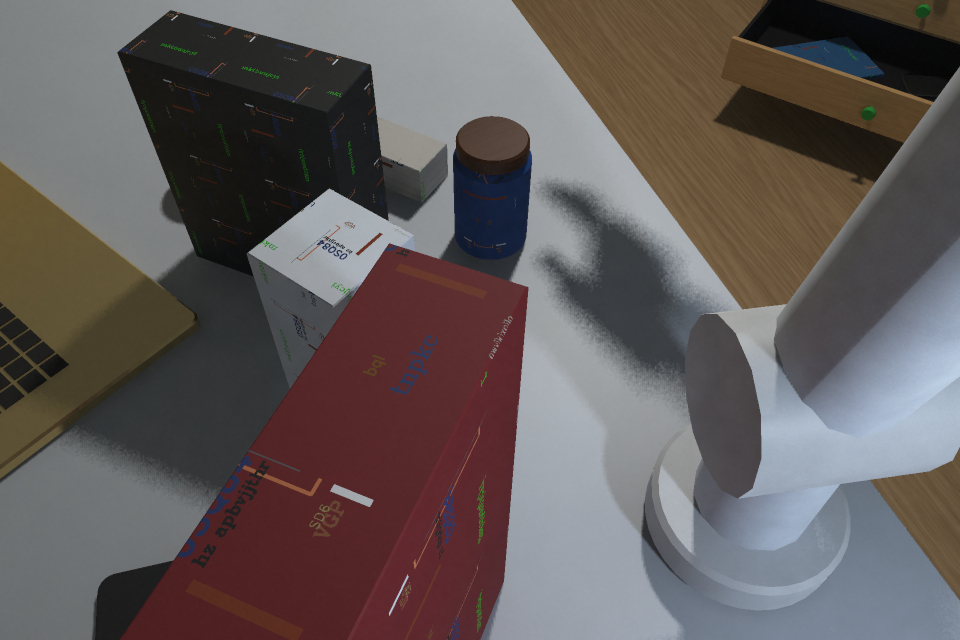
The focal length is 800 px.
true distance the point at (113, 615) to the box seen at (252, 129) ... 33 centimetres
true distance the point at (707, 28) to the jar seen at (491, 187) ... 176 centimetres
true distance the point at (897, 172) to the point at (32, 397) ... 60 centimetres
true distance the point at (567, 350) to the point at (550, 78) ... 38 centimetres
